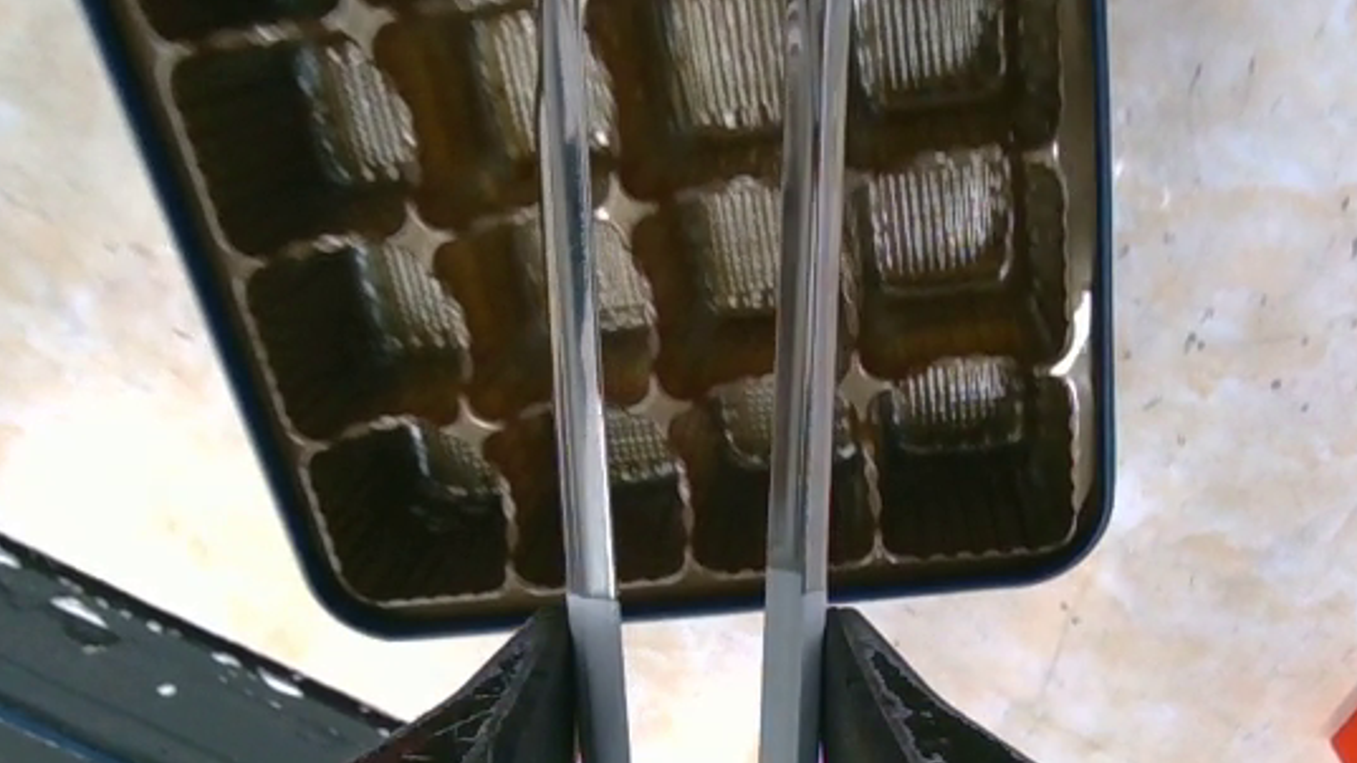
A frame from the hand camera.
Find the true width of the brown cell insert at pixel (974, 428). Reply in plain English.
Around 4.2 cm across.

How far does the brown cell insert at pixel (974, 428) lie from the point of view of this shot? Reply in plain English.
It's roughly 24.0 cm from the lens.

